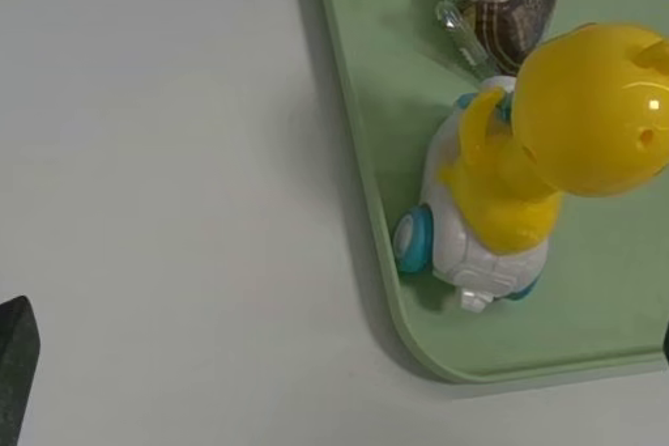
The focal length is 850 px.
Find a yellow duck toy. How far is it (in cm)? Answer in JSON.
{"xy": [572, 127], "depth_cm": 25.2}
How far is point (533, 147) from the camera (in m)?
0.266
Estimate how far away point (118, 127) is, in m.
0.313
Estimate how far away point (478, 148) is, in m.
0.299
